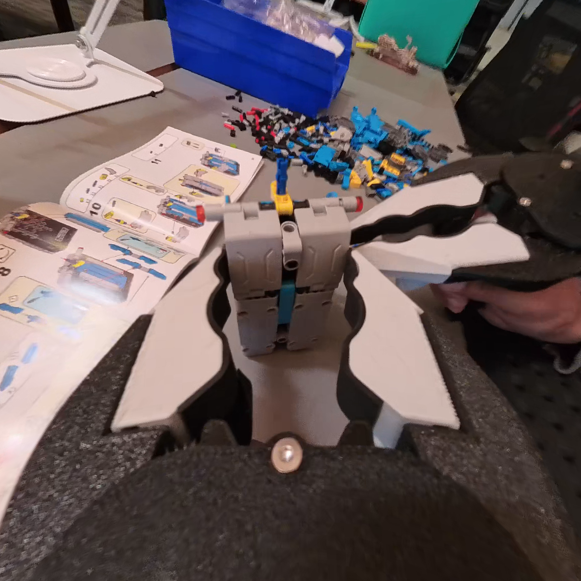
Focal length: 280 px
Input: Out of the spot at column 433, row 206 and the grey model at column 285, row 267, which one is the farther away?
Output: the spot at column 433, row 206
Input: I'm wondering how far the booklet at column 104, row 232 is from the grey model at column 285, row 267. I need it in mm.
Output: 172 mm
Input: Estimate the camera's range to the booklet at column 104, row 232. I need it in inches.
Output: 8.4 in
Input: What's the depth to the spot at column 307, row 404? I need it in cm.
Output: 19.5 cm
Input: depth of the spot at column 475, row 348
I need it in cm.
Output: 25.2 cm
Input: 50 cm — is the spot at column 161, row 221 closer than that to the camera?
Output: yes
